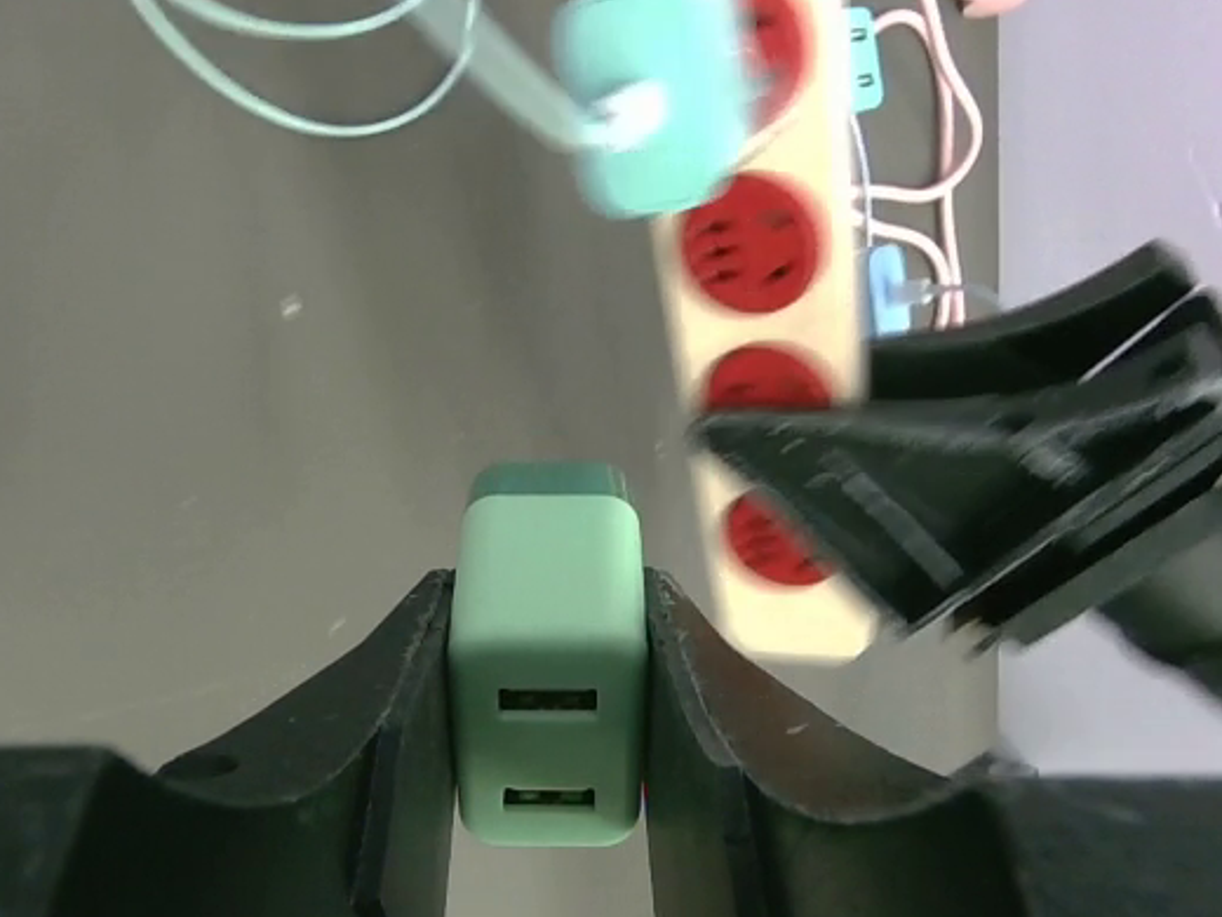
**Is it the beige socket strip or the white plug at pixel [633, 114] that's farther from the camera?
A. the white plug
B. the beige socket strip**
B. the beige socket strip

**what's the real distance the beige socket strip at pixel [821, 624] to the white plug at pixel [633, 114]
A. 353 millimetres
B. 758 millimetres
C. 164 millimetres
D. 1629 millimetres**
C. 164 millimetres

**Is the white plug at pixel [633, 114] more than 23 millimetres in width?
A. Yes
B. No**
B. No

